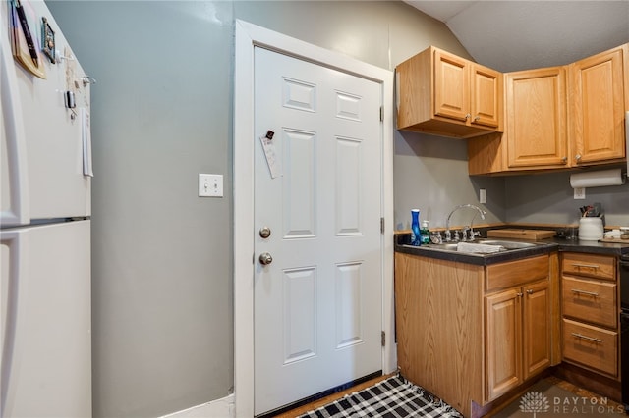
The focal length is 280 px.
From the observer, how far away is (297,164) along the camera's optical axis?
160 centimetres

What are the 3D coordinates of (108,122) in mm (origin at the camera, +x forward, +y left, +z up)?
(1231, 918, 388)

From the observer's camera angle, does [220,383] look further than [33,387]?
Yes

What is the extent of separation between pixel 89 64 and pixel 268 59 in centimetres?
81

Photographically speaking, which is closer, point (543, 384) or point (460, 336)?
point (460, 336)

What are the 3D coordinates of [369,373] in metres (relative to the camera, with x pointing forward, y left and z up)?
(1.82, -0.36, -1.09)

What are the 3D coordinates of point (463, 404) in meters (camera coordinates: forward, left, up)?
(1.46, -0.79, -1.04)

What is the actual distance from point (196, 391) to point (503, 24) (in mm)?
3144

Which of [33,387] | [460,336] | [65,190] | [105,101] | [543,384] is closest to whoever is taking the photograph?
[33,387]

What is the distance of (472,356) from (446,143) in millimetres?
1549

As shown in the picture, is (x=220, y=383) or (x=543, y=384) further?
(x=543, y=384)

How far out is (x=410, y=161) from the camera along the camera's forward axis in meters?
2.04

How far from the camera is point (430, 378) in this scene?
165cm

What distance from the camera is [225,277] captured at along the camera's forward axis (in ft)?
4.73

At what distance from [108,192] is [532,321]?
2.37 m

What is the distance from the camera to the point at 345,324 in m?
1.75

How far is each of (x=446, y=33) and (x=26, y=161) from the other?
273cm

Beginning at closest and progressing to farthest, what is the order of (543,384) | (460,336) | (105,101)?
(105,101)
(460,336)
(543,384)

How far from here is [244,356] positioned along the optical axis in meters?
1.43

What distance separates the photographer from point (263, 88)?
1505 mm

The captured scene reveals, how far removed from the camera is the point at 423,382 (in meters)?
1.70

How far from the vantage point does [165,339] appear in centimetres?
132

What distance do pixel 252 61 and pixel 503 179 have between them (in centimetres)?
245
